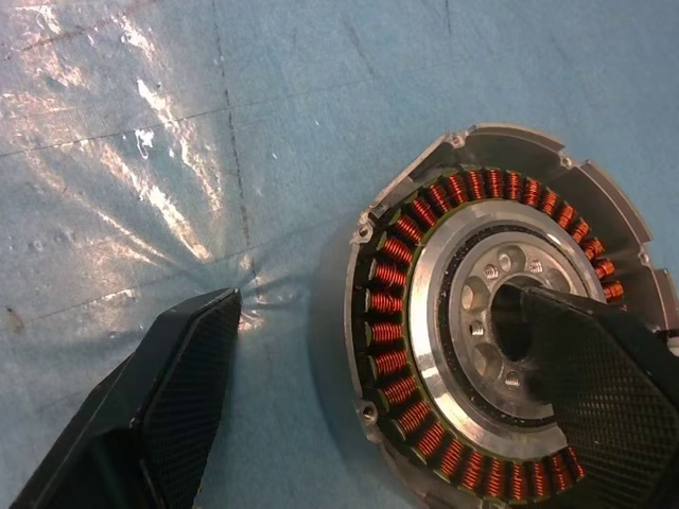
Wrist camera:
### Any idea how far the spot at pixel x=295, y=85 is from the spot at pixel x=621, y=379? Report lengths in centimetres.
Roughly 10.7 cm.

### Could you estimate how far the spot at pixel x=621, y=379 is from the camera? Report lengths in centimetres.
The spot at pixel x=621, y=379 sits about 6.8 cm away.

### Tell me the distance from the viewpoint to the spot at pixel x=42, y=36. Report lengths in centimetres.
Approximately 10.0 cm.

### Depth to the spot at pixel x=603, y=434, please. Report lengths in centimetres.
Looks like 7.3 cm.

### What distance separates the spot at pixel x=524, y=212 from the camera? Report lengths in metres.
Maybe 0.108 m.

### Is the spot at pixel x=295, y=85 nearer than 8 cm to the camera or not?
No

